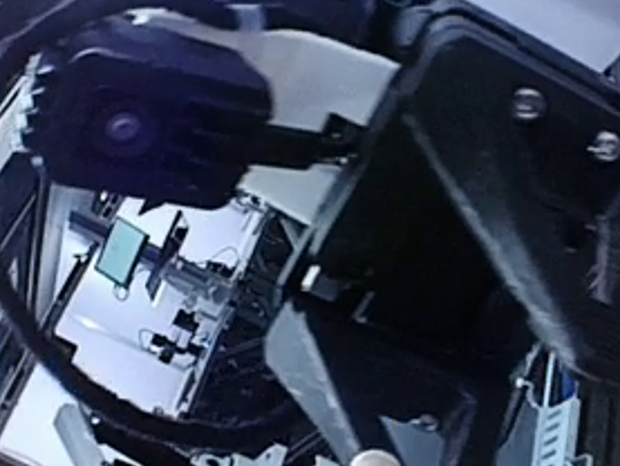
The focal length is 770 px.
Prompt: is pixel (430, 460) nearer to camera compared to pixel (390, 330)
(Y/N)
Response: Y.

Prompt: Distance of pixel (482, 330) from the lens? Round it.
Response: Roughly 20 centimetres.

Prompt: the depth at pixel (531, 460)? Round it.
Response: Roughly 53 centimetres.

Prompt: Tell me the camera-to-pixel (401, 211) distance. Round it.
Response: Roughly 18 centimetres.

